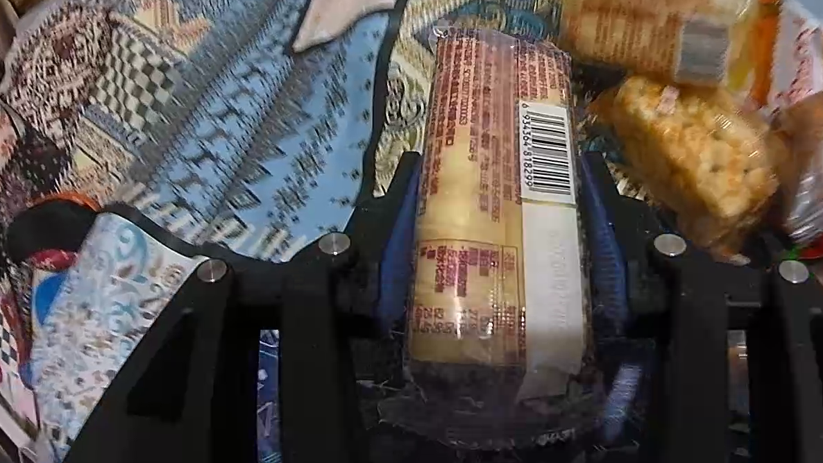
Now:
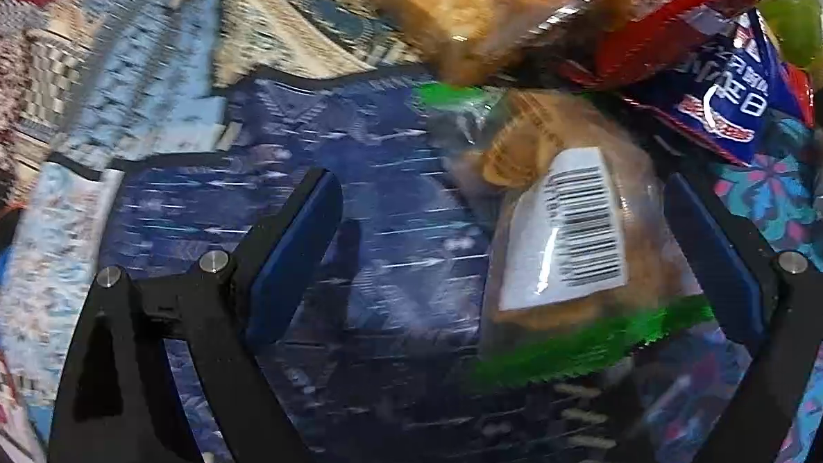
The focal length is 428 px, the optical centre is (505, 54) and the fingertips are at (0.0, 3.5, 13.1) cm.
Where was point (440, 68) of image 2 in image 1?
[681, 224]
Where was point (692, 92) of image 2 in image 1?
out of view
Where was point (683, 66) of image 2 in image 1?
out of view
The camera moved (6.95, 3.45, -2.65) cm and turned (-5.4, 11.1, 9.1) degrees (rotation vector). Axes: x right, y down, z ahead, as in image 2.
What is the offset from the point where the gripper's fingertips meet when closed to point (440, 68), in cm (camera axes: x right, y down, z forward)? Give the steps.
In image 1: (681, 224)
Lens distortion: too large to triangulate
Estimated depth: about 17.5 cm
Right of the camera = (x - centre x) * depth / focal length = (440 - 505) * 17.5 / 428 = -2.7 cm
Down from the camera = (y - centre y) * depth / focal length = (68 - 54) * 17.5 / 428 = 0.6 cm
Offset = (right, down, depth) - fingertips = (-2.7, 0.6, 17.5) - (0.0, 3.5, 13.1) = (-2.7, -2.9, 4.4) cm
Between the fingers? no
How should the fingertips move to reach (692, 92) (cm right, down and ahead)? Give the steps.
In image 1: out of view, so can't triangulate
Estimated depth: about 14.6 cm
Right of the camera: about 6.9 cm
Down from the camera: about 1.4 cm
Offset = (right, down, depth) - fingertips = (6.9, 1.4, 14.6) - (0.0, 3.5, 13.1) = (6.9, -2.1, 1.5) cm
Between the fingers? no
